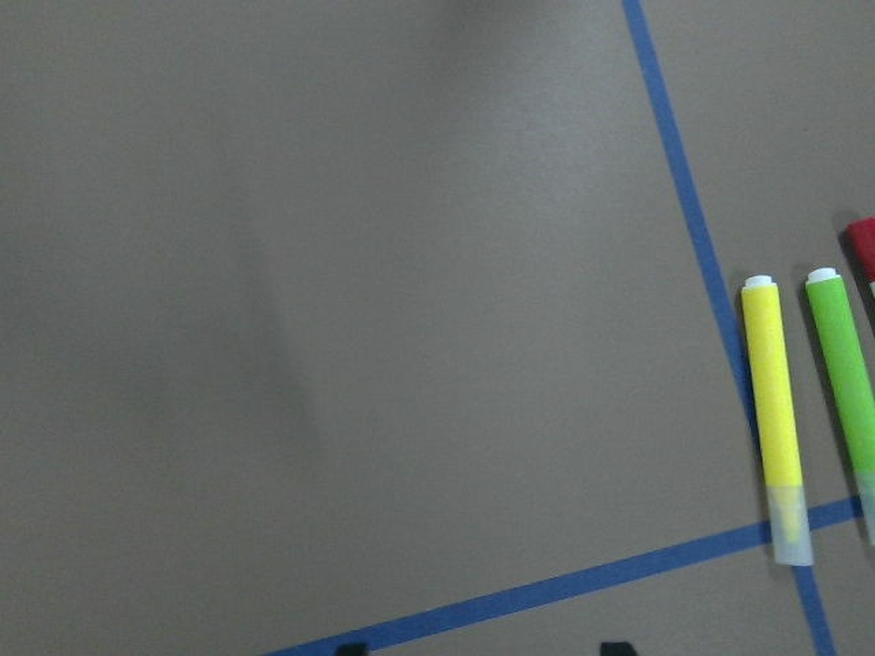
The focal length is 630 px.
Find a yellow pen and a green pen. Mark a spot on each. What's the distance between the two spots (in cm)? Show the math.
Yellow pen: pixel (760, 304), depth ≈ 30.7 cm
Green pen: pixel (827, 294), depth ≈ 31.1 cm
Difference across the image ≈ 3.6 cm
Depth difference = 31.1 − 30.7 = 0.4 cm
Distance = √(difference across the image² + depth difference²) = √(3.6² + 0.4²) = 3.6 cm
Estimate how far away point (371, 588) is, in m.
0.276
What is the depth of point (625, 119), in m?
0.320
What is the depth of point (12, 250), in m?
0.279
